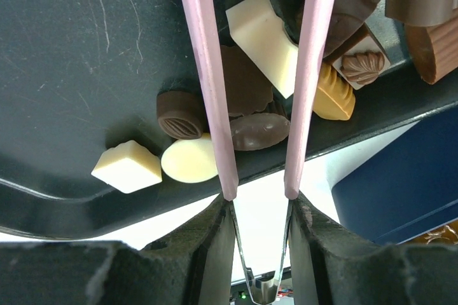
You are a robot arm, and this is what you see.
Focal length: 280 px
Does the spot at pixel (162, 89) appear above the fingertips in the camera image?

yes

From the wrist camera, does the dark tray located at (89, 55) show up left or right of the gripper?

left

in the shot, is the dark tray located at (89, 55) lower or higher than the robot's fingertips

higher

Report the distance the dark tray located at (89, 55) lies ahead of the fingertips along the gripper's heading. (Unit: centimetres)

2.1

